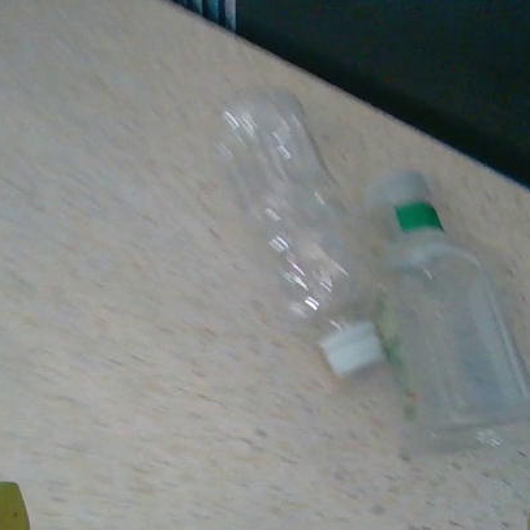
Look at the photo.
Operator: If you stood behind the lens, would the white-capped bottle near [287, 222] be on your right compared to the green-banded bottle near [449, 345]?
Robot: No.
Operator: Starting from the centre of the picture, which direction leads away from the green-banded bottle near [449, 345], left or right?
Robot: Left.
Operator: Scanning the photo bottom row first and moving up, which gets encountered earlier, the green-banded bottle near [449, 345] or the white-capped bottle near [287, 222]?
Robot: The green-banded bottle.
